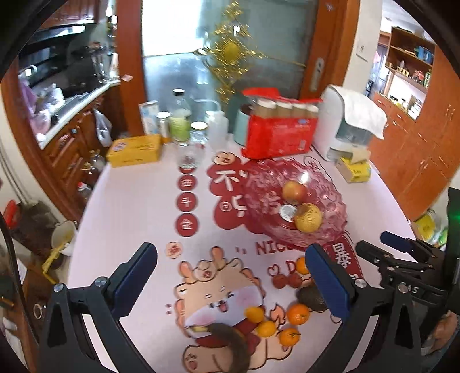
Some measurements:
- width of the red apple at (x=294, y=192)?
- ~6.2 centimetres
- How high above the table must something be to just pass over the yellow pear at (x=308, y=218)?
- ~6.8 centimetres
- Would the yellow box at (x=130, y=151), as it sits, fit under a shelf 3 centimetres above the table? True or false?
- False
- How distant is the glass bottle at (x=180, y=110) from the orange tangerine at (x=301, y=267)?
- ~55.3 centimetres
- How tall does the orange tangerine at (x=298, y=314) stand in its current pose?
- ~3.7 centimetres
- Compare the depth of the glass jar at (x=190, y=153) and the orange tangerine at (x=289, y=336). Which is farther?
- The glass jar
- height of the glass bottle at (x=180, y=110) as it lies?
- ~19.6 centimetres
